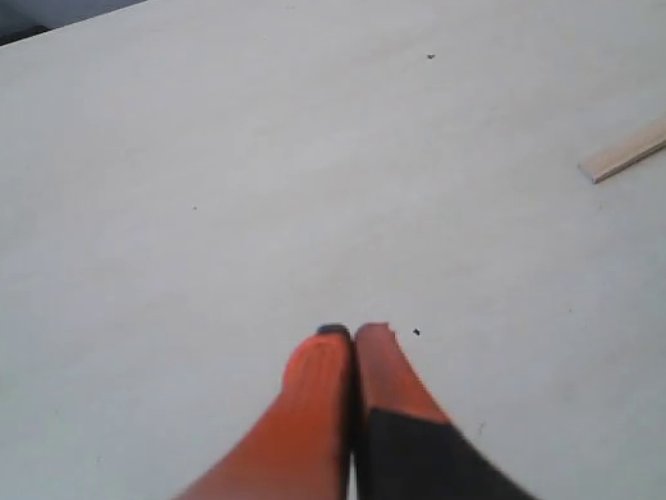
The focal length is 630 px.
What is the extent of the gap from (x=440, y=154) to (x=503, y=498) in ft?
1.284

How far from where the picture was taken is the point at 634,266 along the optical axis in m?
0.381

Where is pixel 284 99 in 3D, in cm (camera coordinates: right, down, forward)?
(-3.8, -11.8, 48.7)

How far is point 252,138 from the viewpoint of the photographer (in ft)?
1.537

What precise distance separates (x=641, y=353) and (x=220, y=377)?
0.237m

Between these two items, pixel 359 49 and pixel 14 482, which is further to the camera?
pixel 359 49

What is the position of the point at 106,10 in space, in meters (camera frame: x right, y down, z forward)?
(-0.263, -0.279, 0.726)

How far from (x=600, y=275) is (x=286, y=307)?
0.626ft

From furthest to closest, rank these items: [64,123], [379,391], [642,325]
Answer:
[64,123] → [642,325] → [379,391]

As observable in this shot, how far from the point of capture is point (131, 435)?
1.180 ft

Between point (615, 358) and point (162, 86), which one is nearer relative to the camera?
point (615, 358)

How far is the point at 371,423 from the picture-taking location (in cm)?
8.5

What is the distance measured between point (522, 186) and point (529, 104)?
7.8cm

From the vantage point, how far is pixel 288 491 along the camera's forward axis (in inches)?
2.70

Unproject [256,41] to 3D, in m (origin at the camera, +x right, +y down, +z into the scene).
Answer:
(-0.066, -0.178, 0.528)

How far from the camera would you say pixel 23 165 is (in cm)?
47.7

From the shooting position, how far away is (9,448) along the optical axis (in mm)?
364

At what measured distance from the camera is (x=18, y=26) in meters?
0.784

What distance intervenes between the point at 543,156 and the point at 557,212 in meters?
0.048

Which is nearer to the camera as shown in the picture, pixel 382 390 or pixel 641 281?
pixel 382 390

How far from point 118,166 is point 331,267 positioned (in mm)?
186

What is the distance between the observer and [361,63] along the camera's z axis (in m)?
0.501

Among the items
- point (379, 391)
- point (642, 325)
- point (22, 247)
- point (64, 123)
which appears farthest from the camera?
point (64, 123)
